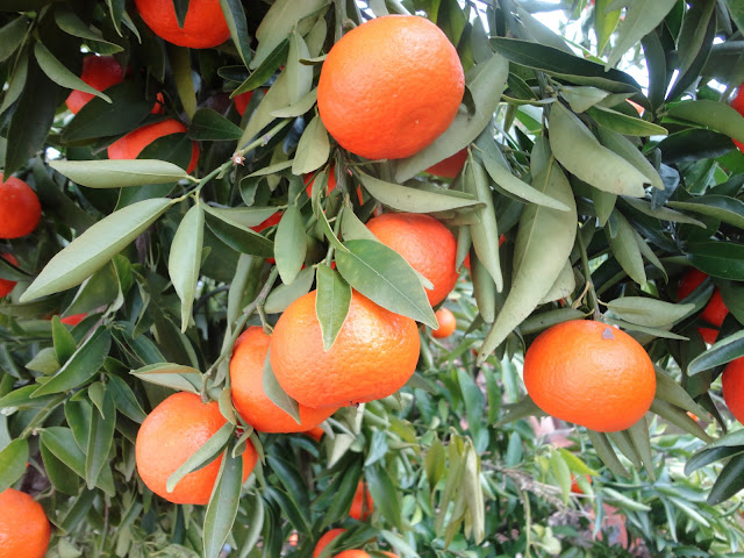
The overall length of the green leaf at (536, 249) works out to 10 centimetres.
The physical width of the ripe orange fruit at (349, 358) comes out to 7 centimetres.
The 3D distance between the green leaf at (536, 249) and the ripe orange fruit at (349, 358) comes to 11 centimetres.
